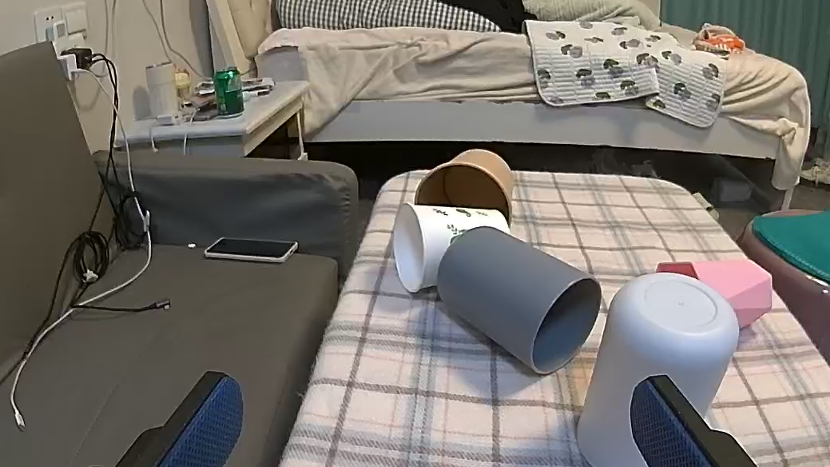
check: width of the dark grey cup at 534,305 < 16 centimetres? Reply YES or NO. YES.
longest dimension the dark grey cup at 534,305
Roughly is fine. Say it as you would aloud. Twelve centimetres.
Please compute the straight-line distance between the dark grey cup at 534,305 and the brown paper cup at 477,178. Roughly is fine. Say it as you would aloud. Eighteen centimetres.
